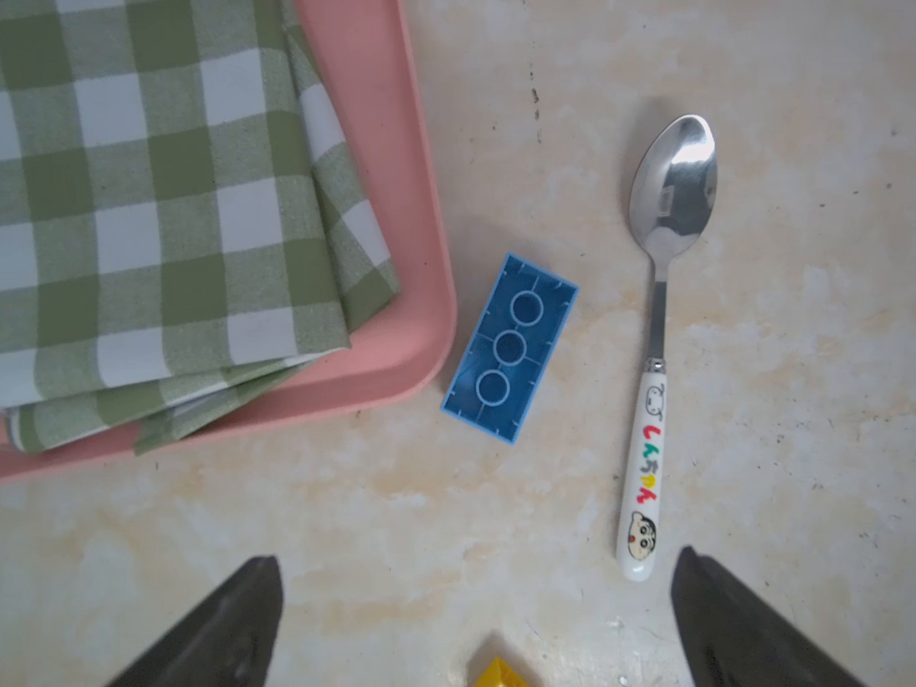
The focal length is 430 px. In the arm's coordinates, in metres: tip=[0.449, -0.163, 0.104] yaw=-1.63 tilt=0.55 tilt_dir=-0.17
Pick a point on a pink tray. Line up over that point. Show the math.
Pink tray: at (422, 290)
Spot straight below the gripper: (453, 468)
Offset right in the picture ≈ -0.013 m
Offset up in the picture ≈ 0.071 m
Picture right, in the arm's axes = (cos(yaw), sin(yaw)) = (cos(-1.63), sin(-1.63)) = (-0.059, -0.998)
Picture up, in the arm's axes = (-sin(yaw), cos(yaw)) = (0.998, -0.059)
Move = offset right × picture right + offset up × picture up = -0.013 × (-0.059, -0.998) + 0.071 × (0.998, -0.059) = (0.072, 0.009) m
Target = tip + move = (0.449, -0.163) + (0.072, 0.009) = (0.521, -0.154) m
Length of the move = √(0.072² + 0.009²) = 0.073 m
Lined up to begin with (within 0.02 m)? 0.073 ≥ 0.02, so no
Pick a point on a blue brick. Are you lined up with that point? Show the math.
Blue brick: at (509, 349)
Spot straight below the gripper: (453, 468)
Offset right in the picture ≈ 0.021 m
Offset up in the picture ≈ 0.046 m
Picture right, in the arm's axes = (cos(yaw), sin(yaw)) = (cos(-1.63), sin(-1.63)) = (-0.059, -0.998)
Picture up, in the arm's axes = (-sin(yaw), cos(yaw)) = (0.998, -0.059)
Move = offset right × picture right + offset up × picture up = 0.021 × (-0.059, -0.998) + 0.046 × (0.998, -0.059) = (0.045, -0.024) m
Target = tip + move = (0.449, -0.163) + (0.045, -0.024) = (0.494, -0.187) m
Length of the move = √(0.045² + (-0.024)²) = 0.051 m
Lined up (within 0.02 m)? 0.051 ≥ 0.02, so no
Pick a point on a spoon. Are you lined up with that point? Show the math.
Spoon: at (656, 345)
Spot straight below the gripper: (453, 468)
Offset right in the picture ≈ 0.087 m
Offset up in the picture ≈ 0.049 m
Picture right, in the arm's axes = (cos(yaw), sin(yaw)) = (cos(-1.63), sin(-1.63)) = (-0.059, -0.998)
Picture up, in the arm's axes = (-sin(yaw), cos(yaw)) = (0.998, -0.059)
Move = offset right × picture right + offset up × picture up = 0.087 × (-0.059, -0.998) + 0.049 × (0.998, -0.059) = (0.044, -0.090) m
Target = tip + move = (0.449, -0.163) + (0.044, -0.090) = (0.493, -0.253) m
Length of the move = √(0.044² + (-0.090)²) = 0.100 m
Lined up (within 0.02 m)? 0.100 ≥ 0.02, so no
